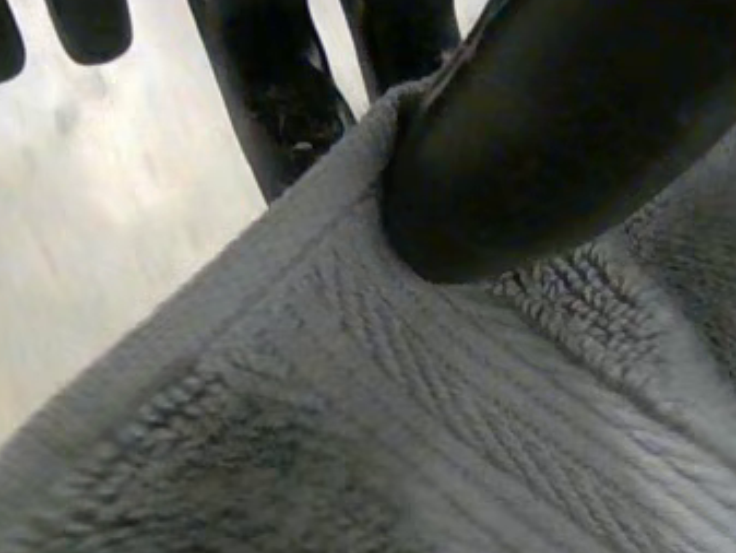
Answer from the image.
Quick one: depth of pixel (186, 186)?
59.2 cm.
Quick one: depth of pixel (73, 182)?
57.5 cm.
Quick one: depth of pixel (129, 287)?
55.9 cm.
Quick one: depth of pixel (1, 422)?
51.0 cm.
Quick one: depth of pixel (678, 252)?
15.2 cm.
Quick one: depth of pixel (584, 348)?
13.3 cm.
